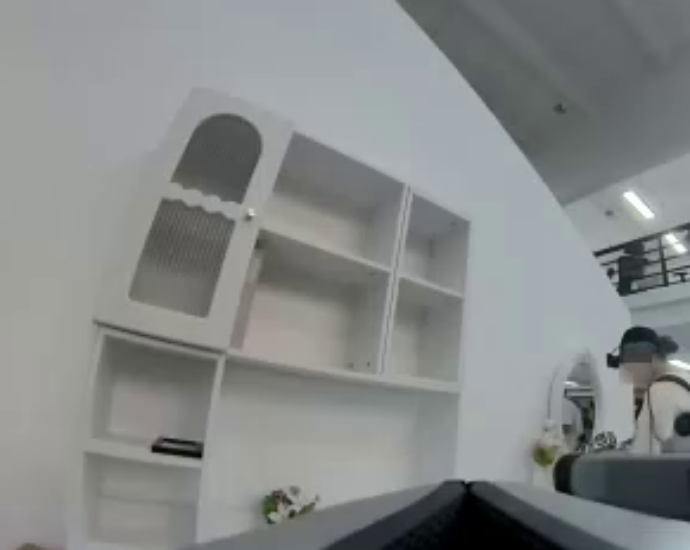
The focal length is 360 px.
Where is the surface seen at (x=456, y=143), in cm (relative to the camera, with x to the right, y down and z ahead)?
(53.1, -68.1, 171.9)

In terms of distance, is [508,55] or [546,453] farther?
[508,55]

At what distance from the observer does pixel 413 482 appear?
113.3cm

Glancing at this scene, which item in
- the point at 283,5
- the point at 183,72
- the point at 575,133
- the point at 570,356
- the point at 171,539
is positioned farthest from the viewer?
the point at 575,133

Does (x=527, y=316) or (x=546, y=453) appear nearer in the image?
(x=546, y=453)

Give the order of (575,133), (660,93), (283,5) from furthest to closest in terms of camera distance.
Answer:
(575,133), (660,93), (283,5)

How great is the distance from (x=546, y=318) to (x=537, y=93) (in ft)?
14.700

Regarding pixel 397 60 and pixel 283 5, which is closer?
pixel 283 5

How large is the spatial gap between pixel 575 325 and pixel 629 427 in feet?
3.239

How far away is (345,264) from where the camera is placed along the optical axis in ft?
3.556

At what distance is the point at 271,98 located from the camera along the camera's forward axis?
1347mm

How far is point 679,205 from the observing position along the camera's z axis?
164.96 inches

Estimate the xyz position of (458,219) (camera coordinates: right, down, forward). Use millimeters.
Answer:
(403, -210, 1257)

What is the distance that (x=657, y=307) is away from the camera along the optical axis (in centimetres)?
326.9

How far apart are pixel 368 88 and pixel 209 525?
1714 mm

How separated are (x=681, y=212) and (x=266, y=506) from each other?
6829 mm

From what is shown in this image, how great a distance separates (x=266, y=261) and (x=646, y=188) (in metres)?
6.065

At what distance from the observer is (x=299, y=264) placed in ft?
3.747

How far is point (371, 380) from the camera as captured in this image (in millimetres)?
973

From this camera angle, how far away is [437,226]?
132.9 centimetres

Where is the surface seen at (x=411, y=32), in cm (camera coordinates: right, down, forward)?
(28.6, -135.4, 180.6)

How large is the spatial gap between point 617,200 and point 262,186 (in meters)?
6.021

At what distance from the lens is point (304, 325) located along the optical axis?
1.175 meters
